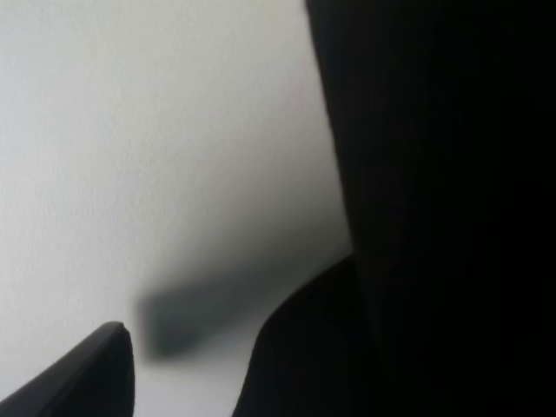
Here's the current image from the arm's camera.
[request] The table located at (156, 131) is less than 0.2 m from camera, true? Write 1 for yes and 0 for no.
[reply] 1
[request] The surface at (243, 29) is less than 0.2 m from camera, true? Write 1 for yes and 0 for no.
[reply] 1
[request] The surface at (270, 86) is less than 0.2 m from camera, true? Write 1 for yes and 0 for no.
[reply] 1
